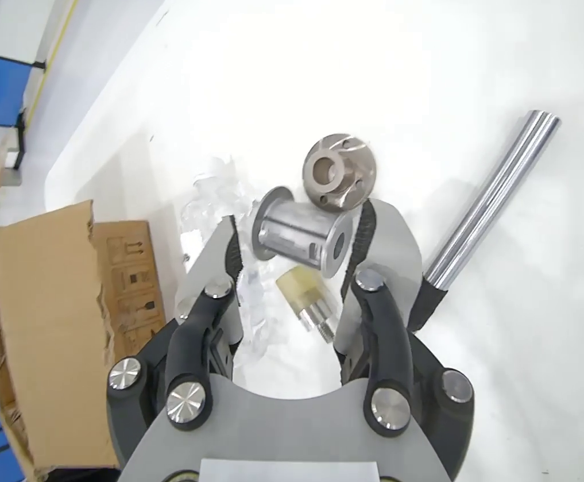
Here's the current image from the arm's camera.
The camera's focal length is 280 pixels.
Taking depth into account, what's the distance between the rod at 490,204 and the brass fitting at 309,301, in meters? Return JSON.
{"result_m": 0.133}

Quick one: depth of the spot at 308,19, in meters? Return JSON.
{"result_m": 0.200}

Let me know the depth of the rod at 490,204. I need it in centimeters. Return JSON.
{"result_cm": 14.4}

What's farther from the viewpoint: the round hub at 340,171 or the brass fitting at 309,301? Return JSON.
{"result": "brass fitting"}

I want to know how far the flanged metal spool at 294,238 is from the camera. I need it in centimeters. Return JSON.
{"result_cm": 17.1}

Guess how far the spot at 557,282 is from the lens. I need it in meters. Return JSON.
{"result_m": 0.135}

